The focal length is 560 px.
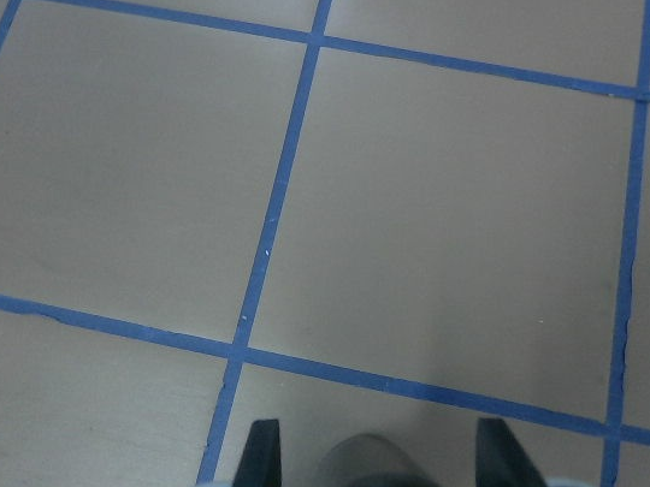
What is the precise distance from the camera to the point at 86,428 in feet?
1.17

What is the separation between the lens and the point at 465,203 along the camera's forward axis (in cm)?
38.5

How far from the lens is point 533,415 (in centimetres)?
34.6

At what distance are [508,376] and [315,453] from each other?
131 mm

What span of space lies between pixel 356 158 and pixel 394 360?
0.471 feet

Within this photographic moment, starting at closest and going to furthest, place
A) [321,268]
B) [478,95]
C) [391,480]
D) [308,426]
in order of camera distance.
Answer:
[391,480], [308,426], [321,268], [478,95]

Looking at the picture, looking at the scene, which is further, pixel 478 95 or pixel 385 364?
pixel 478 95

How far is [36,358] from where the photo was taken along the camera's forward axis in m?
0.37

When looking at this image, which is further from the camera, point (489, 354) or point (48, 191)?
point (48, 191)

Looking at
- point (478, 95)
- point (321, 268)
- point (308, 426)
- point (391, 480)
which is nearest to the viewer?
point (391, 480)

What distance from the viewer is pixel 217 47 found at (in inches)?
16.76

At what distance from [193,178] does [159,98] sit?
71 mm

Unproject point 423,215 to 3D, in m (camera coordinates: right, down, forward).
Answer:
(0.068, -0.019, 0.384)

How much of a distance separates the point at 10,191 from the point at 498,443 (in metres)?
0.39

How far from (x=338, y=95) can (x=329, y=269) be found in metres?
0.13

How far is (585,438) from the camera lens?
0.34 meters

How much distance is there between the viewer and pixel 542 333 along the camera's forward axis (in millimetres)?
359

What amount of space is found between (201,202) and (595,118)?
0.29 meters

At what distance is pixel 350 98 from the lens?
0.41m

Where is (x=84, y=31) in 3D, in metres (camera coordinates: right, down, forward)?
(-0.185, -0.164, 0.434)

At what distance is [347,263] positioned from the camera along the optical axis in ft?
1.24

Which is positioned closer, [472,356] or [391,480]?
[391,480]

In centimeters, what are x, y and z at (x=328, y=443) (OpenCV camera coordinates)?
(0.2, 12.5, 34.7)
